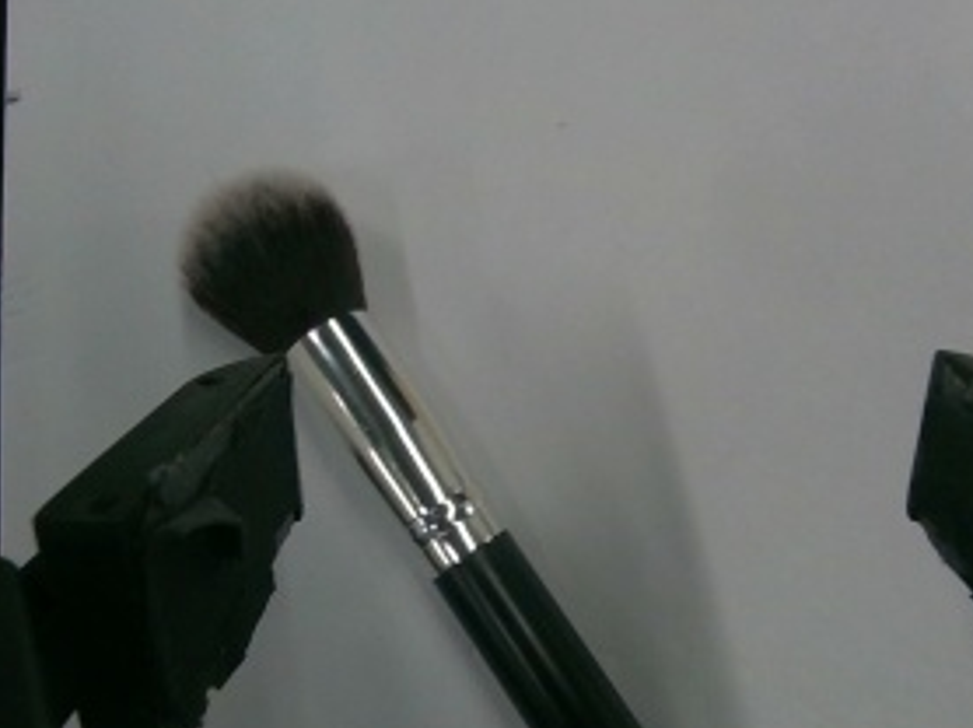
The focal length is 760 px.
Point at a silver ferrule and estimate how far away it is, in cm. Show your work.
Pixel: (341, 369)
Opposite edges: (316, 327), (468, 554)
Span in pixels = √((468 − 316)² + (554 − 327)²) = 273 px
True span ≈ 5.1 cm
Distance = focal length × true span ÷ span in pixels = 760 × 5.1 ÷ 273 = 14.2 cm
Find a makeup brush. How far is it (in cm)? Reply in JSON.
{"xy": [271, 264], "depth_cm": 14.3}
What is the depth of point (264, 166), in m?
0.175
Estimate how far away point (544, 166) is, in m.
0.179
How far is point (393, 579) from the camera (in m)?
0.152
